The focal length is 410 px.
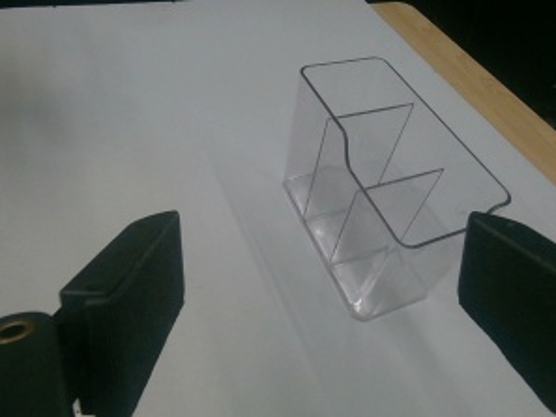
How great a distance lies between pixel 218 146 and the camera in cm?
34.1

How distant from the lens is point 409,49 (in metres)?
0.486

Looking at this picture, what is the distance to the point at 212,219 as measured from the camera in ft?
0.962

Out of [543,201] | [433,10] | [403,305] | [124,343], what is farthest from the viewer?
[433,10]

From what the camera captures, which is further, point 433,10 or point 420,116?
point 433,10

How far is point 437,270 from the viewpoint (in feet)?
0.762

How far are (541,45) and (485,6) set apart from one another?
299 millimetres

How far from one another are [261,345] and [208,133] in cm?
18.8

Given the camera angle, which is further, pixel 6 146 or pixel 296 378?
pixel 6 146

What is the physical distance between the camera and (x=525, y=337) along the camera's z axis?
0.268 ft

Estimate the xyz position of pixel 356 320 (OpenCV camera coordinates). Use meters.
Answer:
(0.050, 0.071, 0.259)

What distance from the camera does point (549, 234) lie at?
1.063 ft

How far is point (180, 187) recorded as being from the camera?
308mm

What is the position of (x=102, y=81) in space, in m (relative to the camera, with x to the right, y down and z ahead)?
(-0.163, -0.118, 0.374)

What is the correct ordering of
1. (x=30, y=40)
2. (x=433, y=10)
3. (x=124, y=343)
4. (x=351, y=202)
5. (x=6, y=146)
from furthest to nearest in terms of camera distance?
(x=433, y=10)
(x=30, y=40)
(x=6, y=146)
(x=351, y=202)
(x=124, y=343)

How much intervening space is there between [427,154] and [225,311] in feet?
0.508

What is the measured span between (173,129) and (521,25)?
1.588 metres

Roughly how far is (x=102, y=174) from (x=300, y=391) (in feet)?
0.686

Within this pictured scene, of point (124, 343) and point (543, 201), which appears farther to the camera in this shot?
point (543, 201)

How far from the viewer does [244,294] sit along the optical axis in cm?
26.0

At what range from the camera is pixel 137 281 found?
0.066 metres

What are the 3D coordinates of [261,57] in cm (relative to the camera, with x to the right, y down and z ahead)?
(-1.8, -16.3, 43.6)

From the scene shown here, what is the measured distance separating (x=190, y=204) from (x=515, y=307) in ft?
0.803
